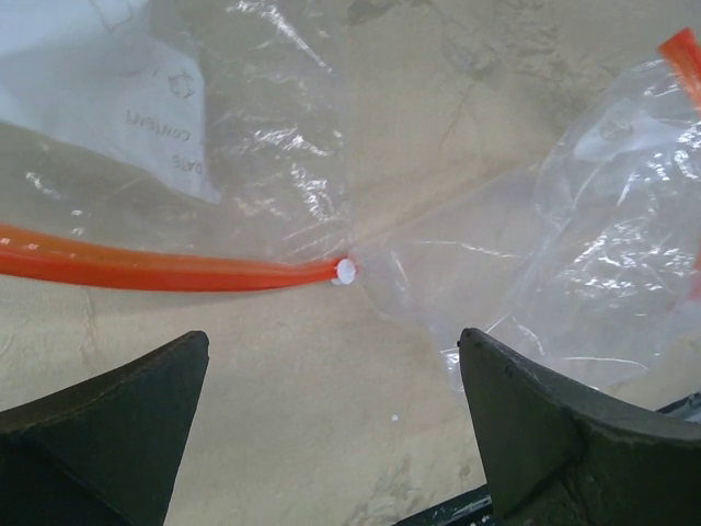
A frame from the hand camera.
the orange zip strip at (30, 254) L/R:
Left
